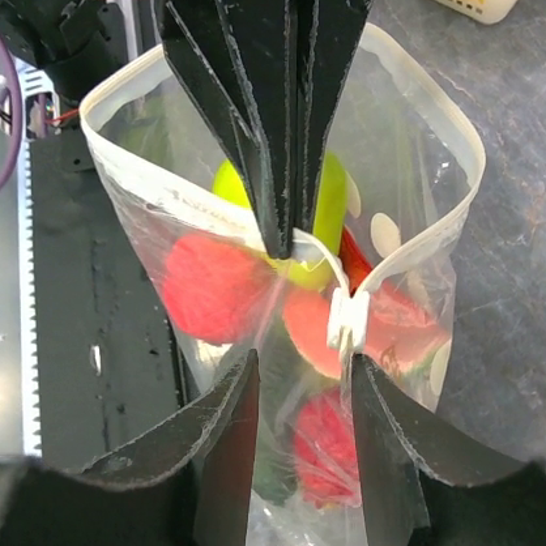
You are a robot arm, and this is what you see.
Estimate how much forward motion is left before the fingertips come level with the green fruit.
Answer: ~4.1 in
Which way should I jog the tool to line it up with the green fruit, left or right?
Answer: right
